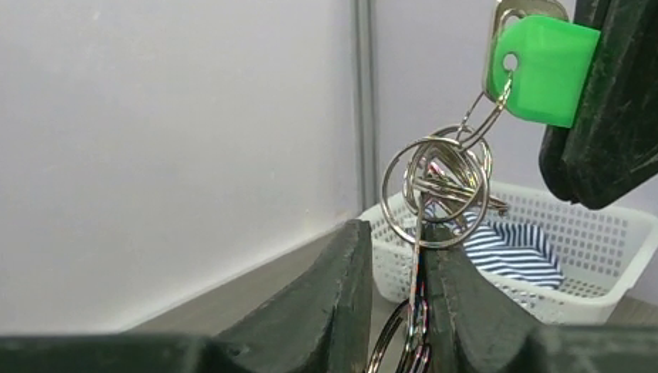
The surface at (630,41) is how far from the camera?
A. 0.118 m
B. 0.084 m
A

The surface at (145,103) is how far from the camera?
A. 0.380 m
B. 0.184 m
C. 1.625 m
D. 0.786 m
D

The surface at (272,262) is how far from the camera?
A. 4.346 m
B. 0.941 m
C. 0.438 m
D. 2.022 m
B

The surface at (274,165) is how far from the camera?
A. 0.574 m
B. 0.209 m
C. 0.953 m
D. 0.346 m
C

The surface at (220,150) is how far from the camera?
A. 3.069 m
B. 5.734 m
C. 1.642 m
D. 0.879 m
D

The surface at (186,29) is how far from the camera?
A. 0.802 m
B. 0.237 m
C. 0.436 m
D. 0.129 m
A

